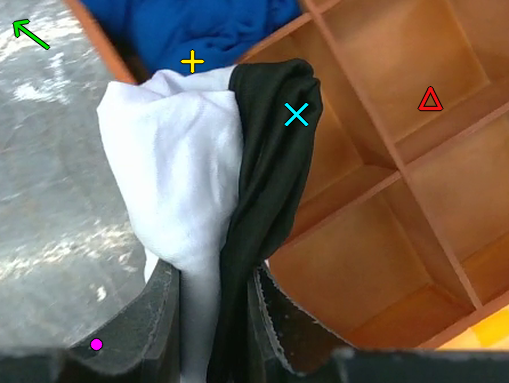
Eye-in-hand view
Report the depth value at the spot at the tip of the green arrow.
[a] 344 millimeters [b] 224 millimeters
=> b
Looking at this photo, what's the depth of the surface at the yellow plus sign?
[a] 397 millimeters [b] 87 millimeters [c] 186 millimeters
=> c
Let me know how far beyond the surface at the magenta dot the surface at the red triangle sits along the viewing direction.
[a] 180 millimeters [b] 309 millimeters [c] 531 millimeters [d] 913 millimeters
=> a
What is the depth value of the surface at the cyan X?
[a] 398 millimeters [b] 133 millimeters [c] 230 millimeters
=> b
